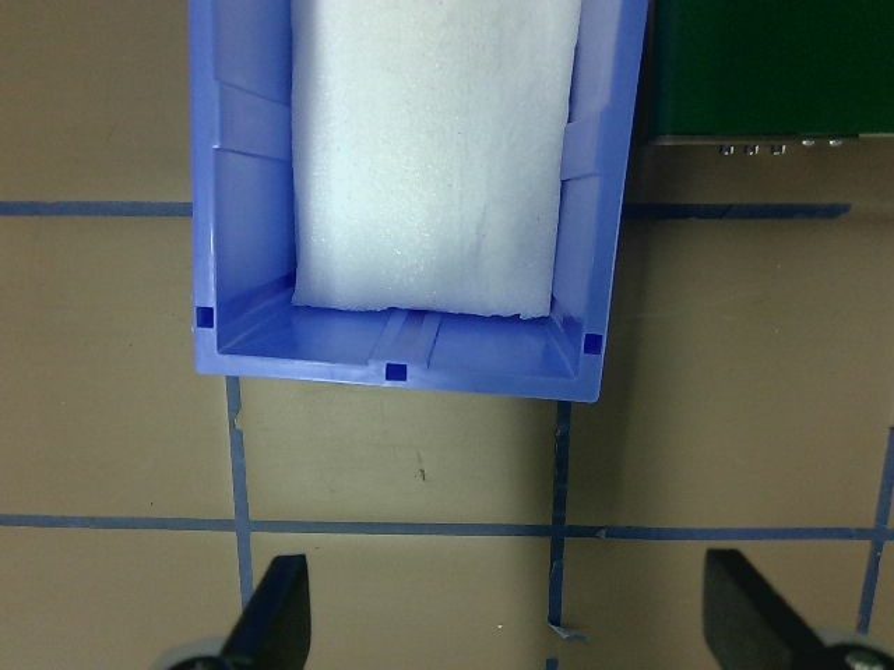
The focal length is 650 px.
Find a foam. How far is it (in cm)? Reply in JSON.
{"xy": [429, 103], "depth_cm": 38.2}
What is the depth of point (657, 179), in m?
0.426
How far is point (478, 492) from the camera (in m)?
0.481
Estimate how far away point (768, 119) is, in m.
0.352
